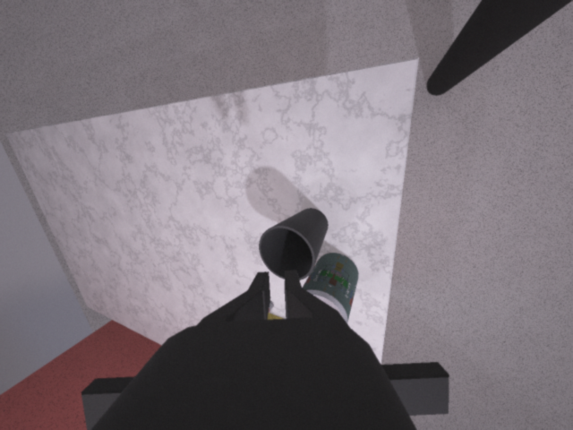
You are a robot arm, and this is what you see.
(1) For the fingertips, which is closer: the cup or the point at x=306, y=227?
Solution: The point at x=306, y=227
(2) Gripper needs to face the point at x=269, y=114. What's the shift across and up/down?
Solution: Left 2.2cm and up 19.0cm
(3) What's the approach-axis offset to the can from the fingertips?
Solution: Roughly 13.5cm
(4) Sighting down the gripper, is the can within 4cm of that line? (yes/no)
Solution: No
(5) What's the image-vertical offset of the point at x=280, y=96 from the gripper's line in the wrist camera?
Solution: Up 21.0cm
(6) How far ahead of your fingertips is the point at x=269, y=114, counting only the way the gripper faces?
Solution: Roughly 20.0cm
